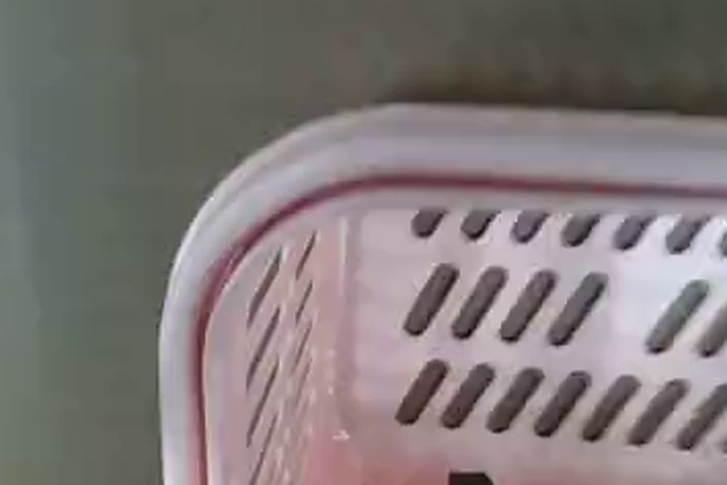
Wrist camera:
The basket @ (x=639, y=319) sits 30 cm from the camera.
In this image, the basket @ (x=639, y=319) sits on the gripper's right.
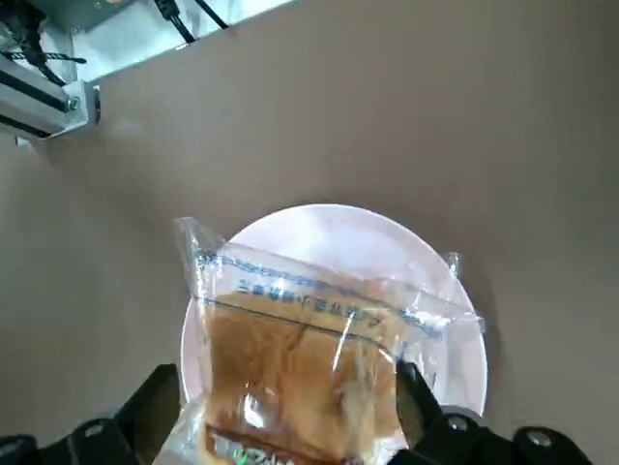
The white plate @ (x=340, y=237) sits 23 cm from the camera.
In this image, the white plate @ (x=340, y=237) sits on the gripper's right.
